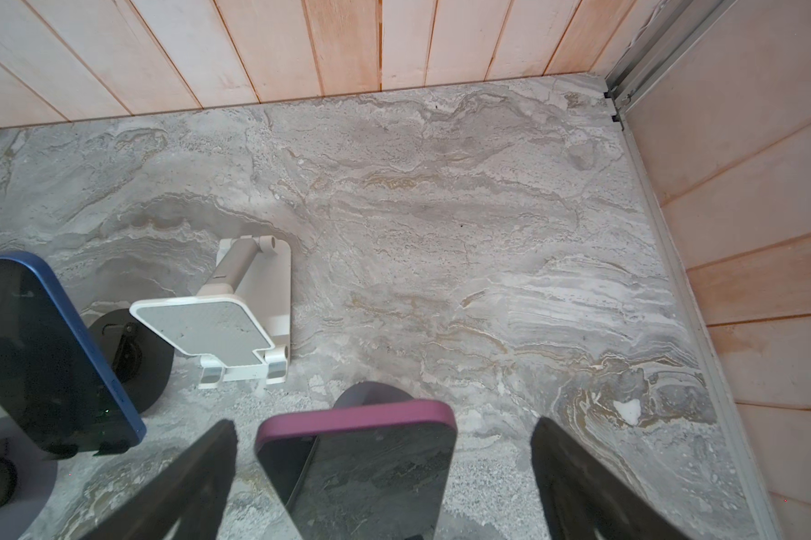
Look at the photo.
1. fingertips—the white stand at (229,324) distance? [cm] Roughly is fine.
14 cm
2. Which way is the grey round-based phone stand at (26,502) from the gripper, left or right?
Left
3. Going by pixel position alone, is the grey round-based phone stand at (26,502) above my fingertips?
No
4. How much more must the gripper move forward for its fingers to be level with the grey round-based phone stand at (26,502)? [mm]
70 mm
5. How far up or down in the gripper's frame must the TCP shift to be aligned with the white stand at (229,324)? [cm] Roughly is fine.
Down 3 cm
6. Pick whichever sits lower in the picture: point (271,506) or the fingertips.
Point (271,506)
